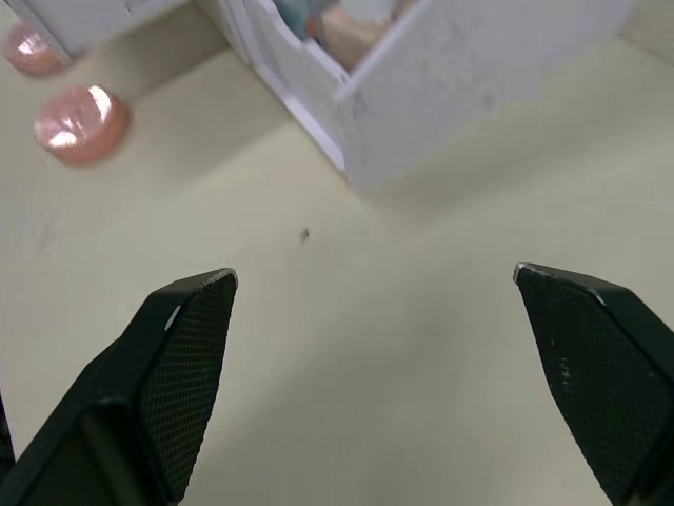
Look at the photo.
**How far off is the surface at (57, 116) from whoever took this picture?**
26.4 centimeters

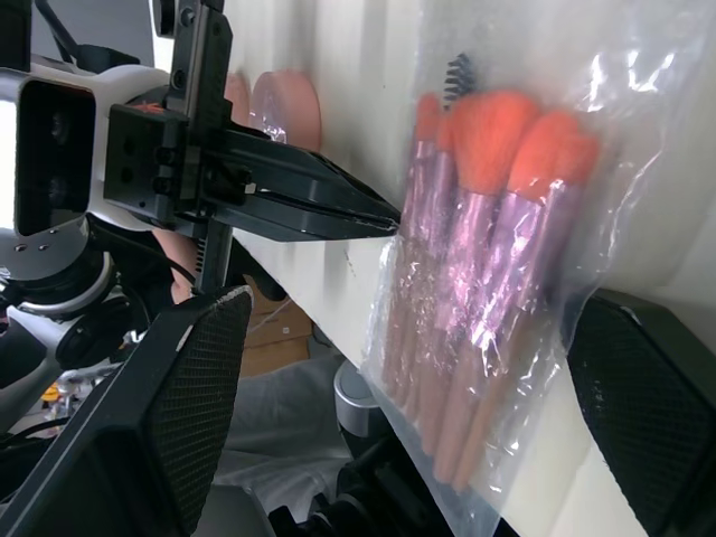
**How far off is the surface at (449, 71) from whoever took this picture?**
12.0 centimeters

